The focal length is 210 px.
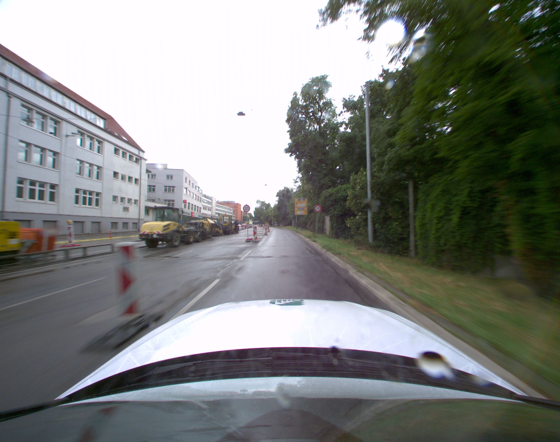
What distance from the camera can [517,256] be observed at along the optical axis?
5.80 metres

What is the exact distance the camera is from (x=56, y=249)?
9300 millimetres

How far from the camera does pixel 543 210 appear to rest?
4.87m

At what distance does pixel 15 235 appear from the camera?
23.6 feet

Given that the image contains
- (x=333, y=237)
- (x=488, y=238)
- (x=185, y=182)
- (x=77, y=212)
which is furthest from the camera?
(x=185, y=182)

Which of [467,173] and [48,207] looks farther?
[48,207]

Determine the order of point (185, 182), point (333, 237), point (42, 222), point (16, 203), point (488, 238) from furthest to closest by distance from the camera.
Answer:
point (185, 182)
point (42, 222)
point (16, 203)
point (333, 237)
point (488, 238)

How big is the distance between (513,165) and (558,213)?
4.78 feet

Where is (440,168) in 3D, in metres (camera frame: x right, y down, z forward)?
(7.60, -2.43, 10.15)

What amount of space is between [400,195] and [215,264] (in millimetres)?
11347

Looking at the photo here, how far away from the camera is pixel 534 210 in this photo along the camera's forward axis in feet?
16.2

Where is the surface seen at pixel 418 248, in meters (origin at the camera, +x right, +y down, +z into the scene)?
(6.59, 1.38, 10.23)

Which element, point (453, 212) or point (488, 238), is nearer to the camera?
point (488, 238)

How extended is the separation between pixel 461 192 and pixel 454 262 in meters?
2.80

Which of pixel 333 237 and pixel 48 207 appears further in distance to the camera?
pixel 48 207

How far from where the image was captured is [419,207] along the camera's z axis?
10360 millimetres

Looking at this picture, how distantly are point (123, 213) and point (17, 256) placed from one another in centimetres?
3254

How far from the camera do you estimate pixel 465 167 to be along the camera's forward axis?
5.84 m

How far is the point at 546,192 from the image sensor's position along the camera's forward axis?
5.27 metres

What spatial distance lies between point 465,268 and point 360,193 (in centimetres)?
702

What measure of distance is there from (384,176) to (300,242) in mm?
7262

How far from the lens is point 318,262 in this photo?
7715 millimetres

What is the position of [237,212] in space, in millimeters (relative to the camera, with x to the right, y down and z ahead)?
(-3702, -582, 16631)
